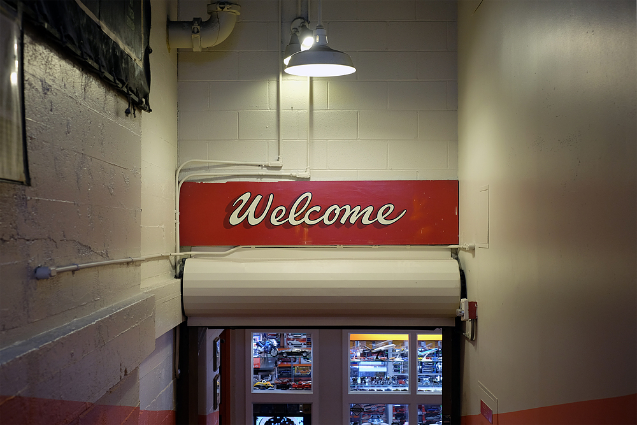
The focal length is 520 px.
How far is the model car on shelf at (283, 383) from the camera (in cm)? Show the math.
Edges: (274, 383), (291, 383)
Real size ≈ 24.0 cm
Apparent size = 291 - 274 = 17 px
Distance = focal length * real size / apparent size = 520 * 24.0 / 17 = 734.1 cm
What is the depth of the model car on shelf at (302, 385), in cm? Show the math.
Edges: (290, 385), (311, 385)
Real size ≈ 30.3 cm
Apparent size = 311 - 290 = 21 px
Distance = focal length * real size / apparent size = 520 * 30.3 / 21 = 750.3 cm
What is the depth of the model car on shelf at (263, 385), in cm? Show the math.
Edges: (253, 385), (273, 385)
Real size ≈ 29.3 cm
Apparent size = 273 - 253 = 20 px
Distance = focal length * real size / apparent size = 520 * 29.3 / 20 = 761.8 cm
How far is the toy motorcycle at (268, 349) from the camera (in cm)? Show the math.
Edges: (256, 348), (277, 348)
Real size ≈ 30.8 cm
Apparent size = 277 - 256 = 21 px
Distance = focal length * real size / apparent size = 520 * 30.8 / 21 = 762.7 cm
